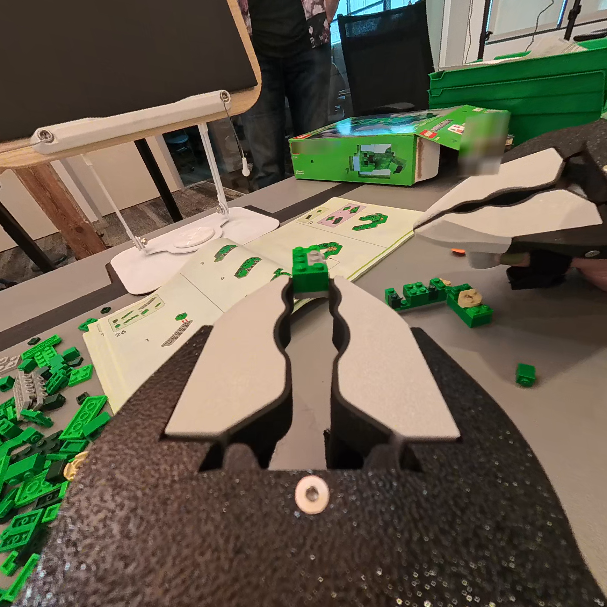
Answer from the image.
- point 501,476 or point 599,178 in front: point 501,476
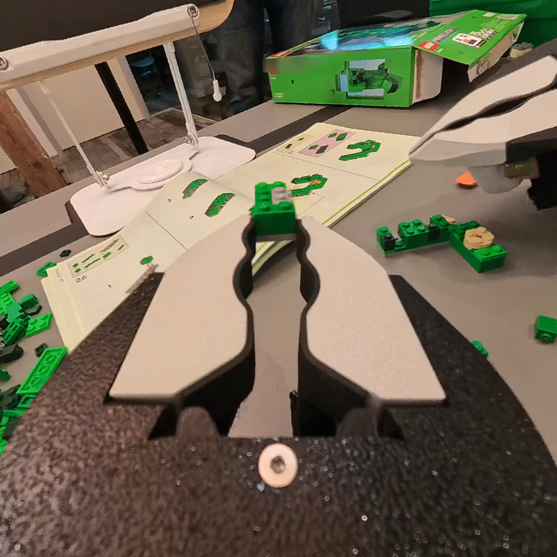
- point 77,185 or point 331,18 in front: point 77,185
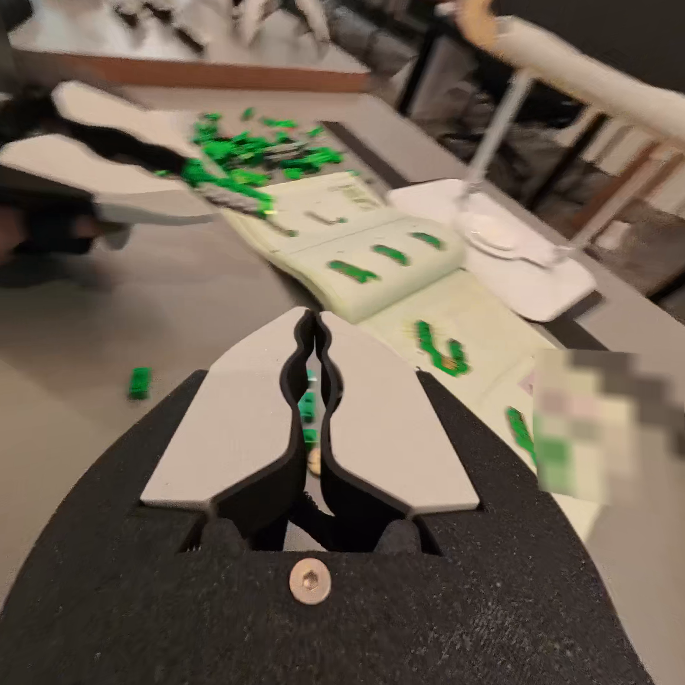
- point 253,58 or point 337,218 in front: point 337,218
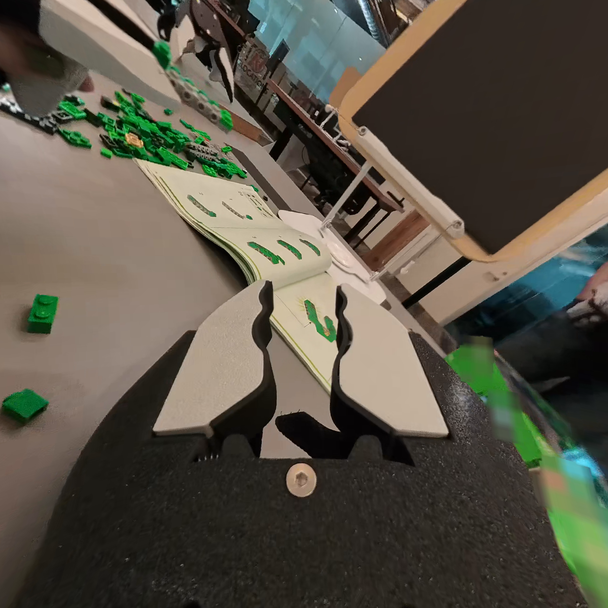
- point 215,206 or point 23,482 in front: point 23,482
